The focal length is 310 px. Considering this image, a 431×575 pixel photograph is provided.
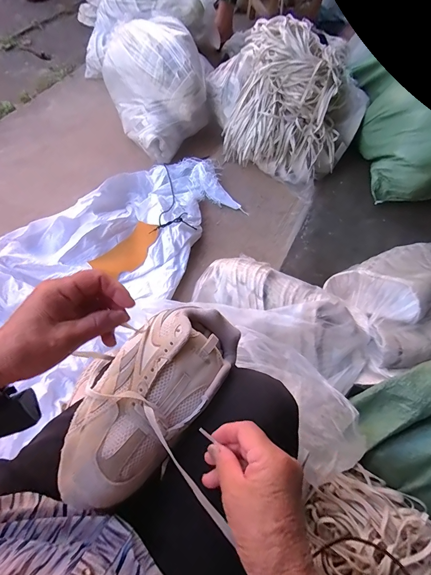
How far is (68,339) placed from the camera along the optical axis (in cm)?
26.9

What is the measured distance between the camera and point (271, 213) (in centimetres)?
106.2

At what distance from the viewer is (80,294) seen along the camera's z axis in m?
0.286

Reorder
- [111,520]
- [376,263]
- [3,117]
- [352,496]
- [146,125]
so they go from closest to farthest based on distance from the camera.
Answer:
[111,520] → [352,496] → [376,263] → [146,125] → [3,117]

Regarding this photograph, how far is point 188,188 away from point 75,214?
35.4 centimetres

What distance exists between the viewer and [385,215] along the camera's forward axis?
3.514ft

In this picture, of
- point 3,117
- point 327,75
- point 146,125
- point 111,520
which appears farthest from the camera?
point 3,117

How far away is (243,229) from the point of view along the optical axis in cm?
102.3

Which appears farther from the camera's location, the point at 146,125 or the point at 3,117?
the point at 3,117

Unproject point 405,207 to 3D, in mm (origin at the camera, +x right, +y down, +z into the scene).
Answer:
(665, -279, 1093)

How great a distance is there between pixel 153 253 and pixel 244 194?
1.355 ft

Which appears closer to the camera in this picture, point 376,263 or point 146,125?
point 376,263

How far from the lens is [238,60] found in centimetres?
108.5

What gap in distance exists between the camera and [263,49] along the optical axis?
3.274 feet

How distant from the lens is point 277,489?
0.242m

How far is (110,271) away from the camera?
88.5 cm

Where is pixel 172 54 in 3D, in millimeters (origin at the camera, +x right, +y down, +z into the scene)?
(-137, -753, 1011)

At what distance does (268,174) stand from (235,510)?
1.049 metres

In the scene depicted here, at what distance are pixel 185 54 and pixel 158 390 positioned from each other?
43.73 inches

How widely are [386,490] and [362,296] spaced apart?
0.400m

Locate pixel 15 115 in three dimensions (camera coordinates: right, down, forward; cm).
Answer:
(-78.8, -67.4, 123.1)

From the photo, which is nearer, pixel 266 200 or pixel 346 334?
pixel 346 334

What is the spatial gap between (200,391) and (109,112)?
1287 millimetres
